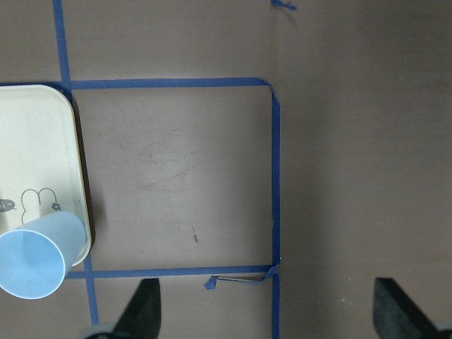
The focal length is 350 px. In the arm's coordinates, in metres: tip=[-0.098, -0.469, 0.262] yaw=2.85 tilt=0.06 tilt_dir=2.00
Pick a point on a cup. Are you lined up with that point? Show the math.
Cup: at (39, 251)
Where the gripper would land: (246, 171)
Offset right in the picture: about -0.248 m
Offset up in the picture: about -0.085 m
Picture right, in the arm's axes = (cos(yaw), sin(yaw)) = (cos(2.85), sin(2.85)) = (-0.958, 0.287)
Picture up, in the arm's axes = (-sin(yaw), cos(yaw)) = (-0.287, -0.958)
Move = offset right * picture right + offset up * picture up = -0.248 * (-0.958, 0.287) + (-0.085) * (-0.287, -0.958) = (0.262, 0.010) m
Target = tip + move = (-0.098, -0.469) + (0.262, 0.010) = (0.164, -0.459) m
Length of the move = sqrt(0.262^2 + 0.010^2) = 0.262 m
Lined up (within 0.02 m)? 0.262 >= 0.02, so no
